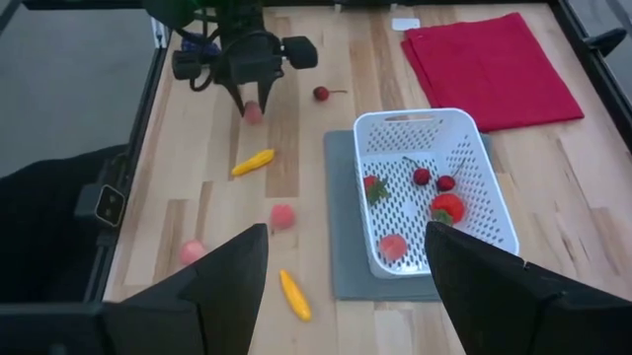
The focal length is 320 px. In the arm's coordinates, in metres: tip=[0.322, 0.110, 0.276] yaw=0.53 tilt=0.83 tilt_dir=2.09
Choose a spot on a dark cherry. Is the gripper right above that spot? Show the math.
Dark cherry: at (321, 94)
Where the gripper would land: (322, 310)
Gap right in the image ≈ -0.003 m
Gap up in the image ≈ 0.313 m
Image right, in the arm's axes = (cos(yaw), sin(yaw)) = (cos(0.53), sin(0.53)) = (0.863, 0.506)
Image up, in the arm's axes = (-sin(yaw), cos(yaw)) = (-0.506, 0.863)
Move = gap right × image right + gap up × image up = -0.003 × (0.863, 0.506) + 0.313 × (-0.506, 0.863) = (-0.161, 0.269) m
Target = tip + move = (0.322, 0.110) + (-0.161, 0.269) = (0.161, 0.379) m
Distance to move = √((-0.161)² + 0.269²) = 0.313 m
Lined up (within 0.02 m)? 0.313 ≥ 0.02, so no
